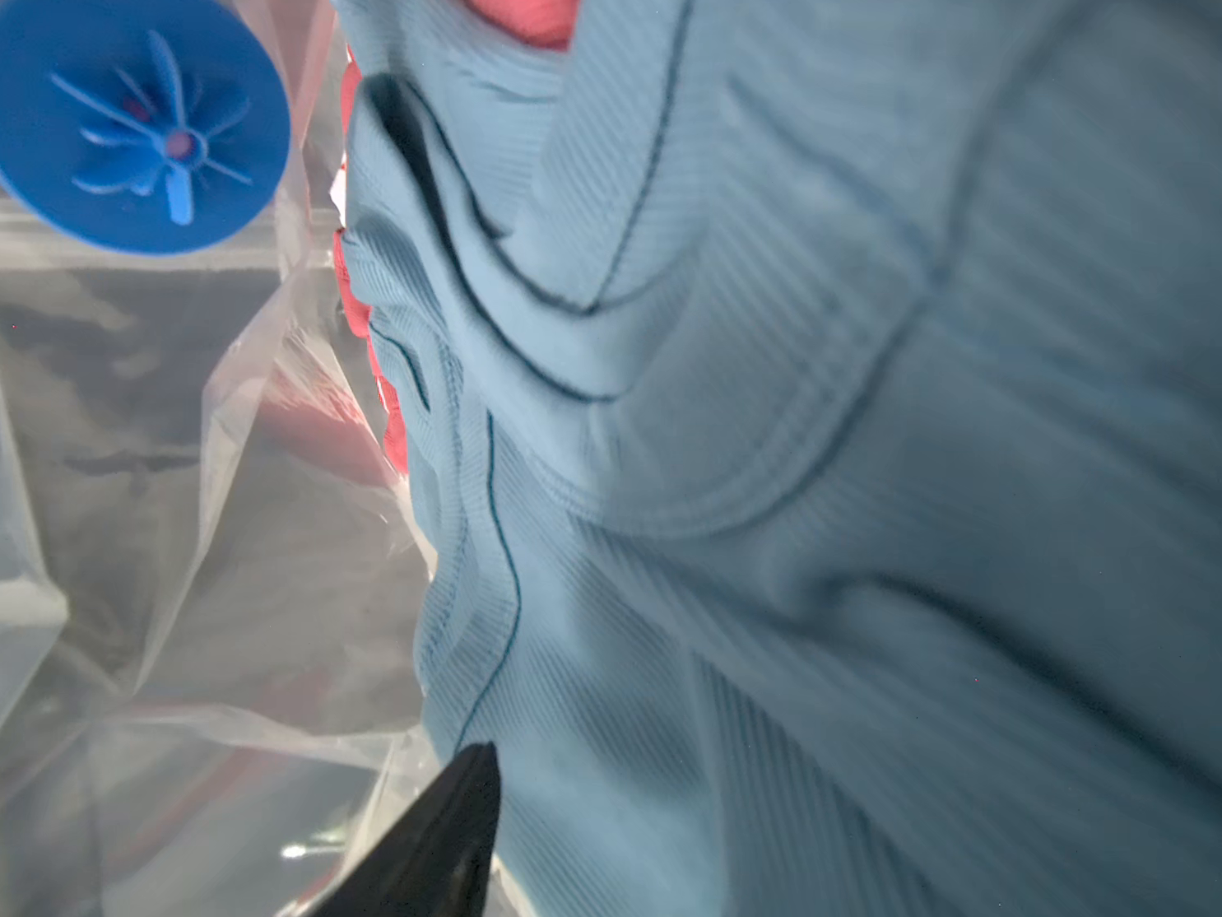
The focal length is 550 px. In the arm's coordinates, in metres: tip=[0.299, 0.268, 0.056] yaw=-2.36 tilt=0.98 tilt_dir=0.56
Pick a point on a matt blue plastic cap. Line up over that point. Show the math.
Matt blue plastic cap: at (125, 98)
Where the gripper would land: (705, 767)
Offset right in the image ≈ -0.086 m
Offset up in the image ≈ 0.106 m
Image right, in the arm's axes = (cos(yaw), sin(yaw)) = (cos(-2.36), sin(-2.36)) = (-0.710, -0.704)
Image up, in the arm's axes = (-sin(yaw), cos(yaw)) = (0.704, -0.710)
Move = offset right * image right + offset up * image up = -0.086 * (-0.710, -0.704) + 0.106 * (0.704, -0.710) = (0.136, -0.015) m
Goal = tip + move = (0.299, 0.268) + (0.136, -0.015) = (0.435, 0.253) m
Length of the move = sqrt(0.136^2 + (-0.015)^2) = 0.137 m
Already lined up (within 0.02 m)? 0.137 >= 0.02, so no
